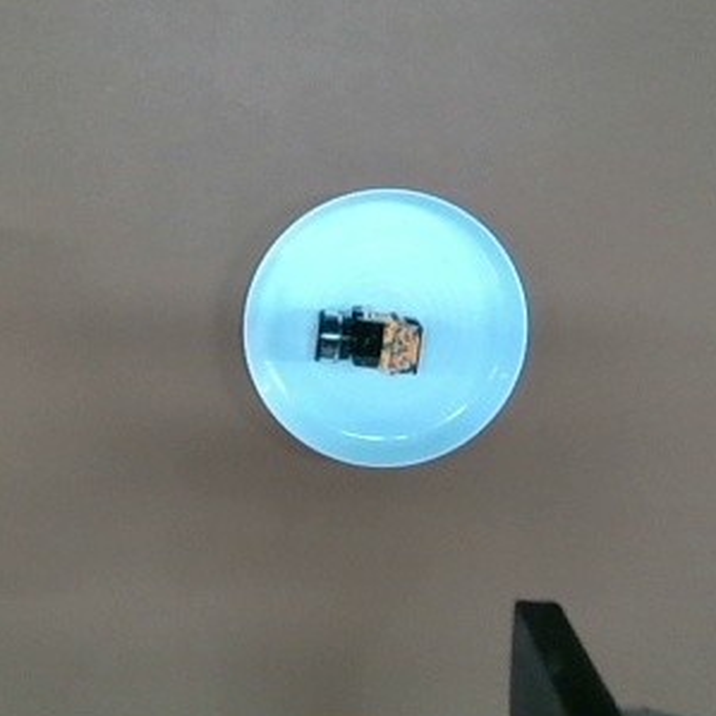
So how far away from us is the plate at (x=386, y=252) in this picture in cm? Format: JSON
=> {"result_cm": 61.2}
Can I get the width of the plate at (x=386, y=252) in cm? Format: JSON
=> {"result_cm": 18.2}
